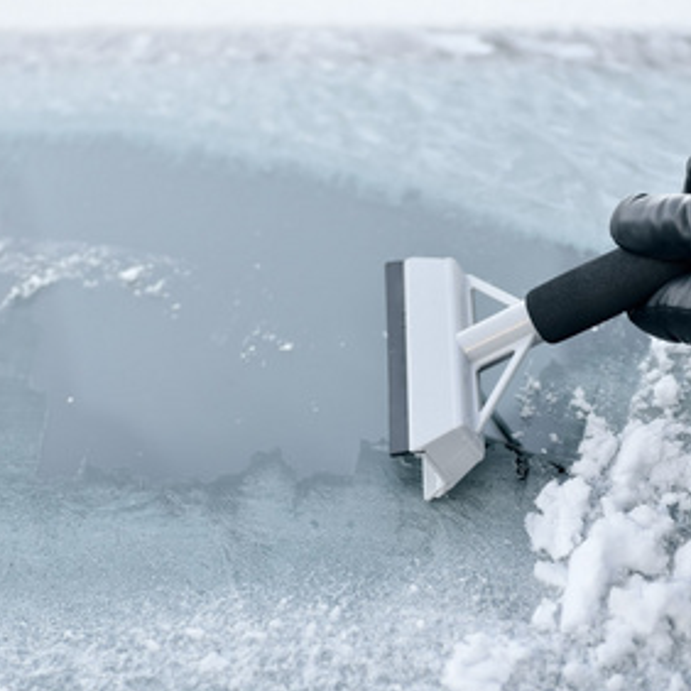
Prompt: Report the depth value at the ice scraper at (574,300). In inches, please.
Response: ~31.5 inches

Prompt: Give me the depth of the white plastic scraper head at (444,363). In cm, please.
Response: ~82.1 centimeters

